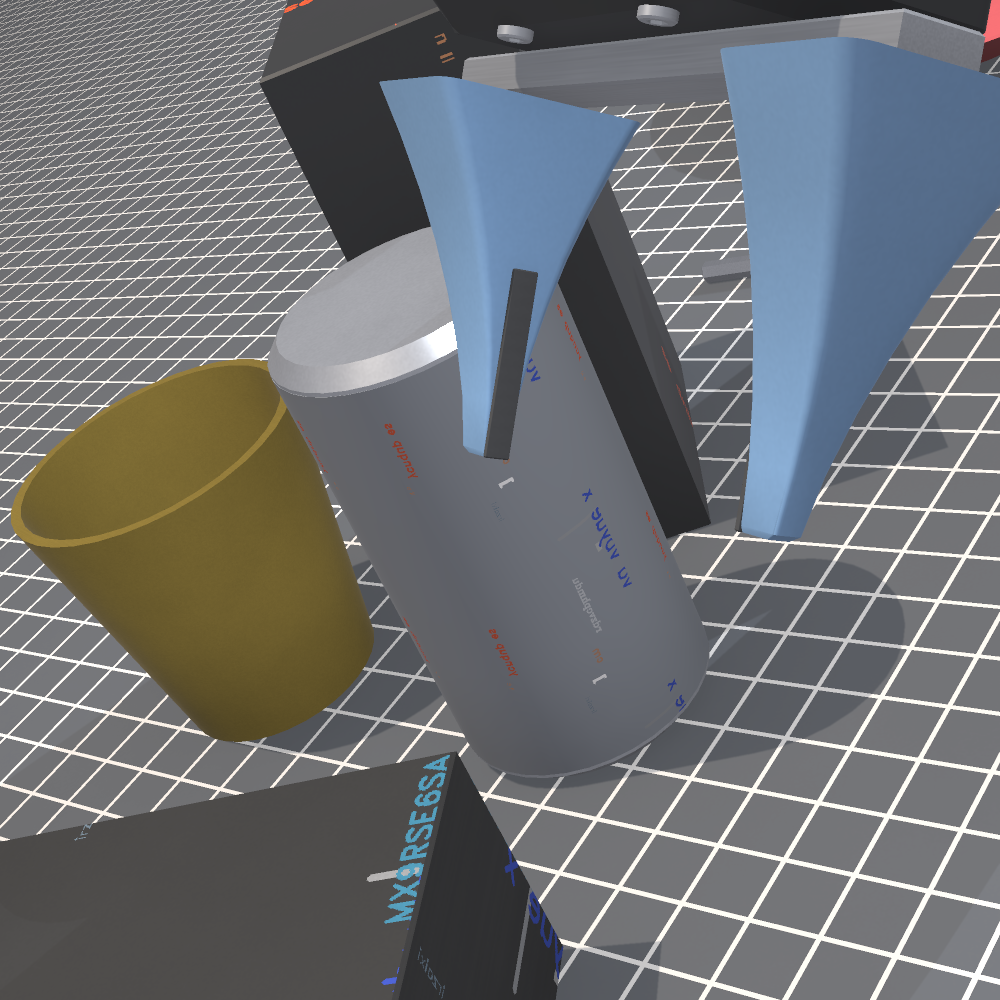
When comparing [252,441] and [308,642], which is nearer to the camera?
[308,642]

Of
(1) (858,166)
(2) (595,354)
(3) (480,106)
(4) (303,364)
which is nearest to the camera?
(1) (858,166)

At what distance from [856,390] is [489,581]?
191mm

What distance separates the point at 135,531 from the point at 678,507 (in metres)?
0.147

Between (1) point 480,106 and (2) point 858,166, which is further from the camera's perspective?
(1) point 480,106

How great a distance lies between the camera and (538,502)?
0.375 m

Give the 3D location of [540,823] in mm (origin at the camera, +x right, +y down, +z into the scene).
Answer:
(10, 76, 409)

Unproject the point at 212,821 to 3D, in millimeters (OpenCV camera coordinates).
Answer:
(-59, 66, 354)

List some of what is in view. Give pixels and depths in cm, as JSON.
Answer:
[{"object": "can", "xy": [489, 545], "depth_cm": 37.6}]

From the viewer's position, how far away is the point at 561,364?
373mm

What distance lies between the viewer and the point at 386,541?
1.260ft

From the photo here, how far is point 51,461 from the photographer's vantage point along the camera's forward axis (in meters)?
0.485

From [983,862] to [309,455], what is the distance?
0.206 metres

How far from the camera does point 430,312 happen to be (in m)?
0.363

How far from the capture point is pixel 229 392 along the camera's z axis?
494mm

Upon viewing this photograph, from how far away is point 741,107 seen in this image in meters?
0.193

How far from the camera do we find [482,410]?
0.262 meters

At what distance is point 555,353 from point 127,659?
231 mm
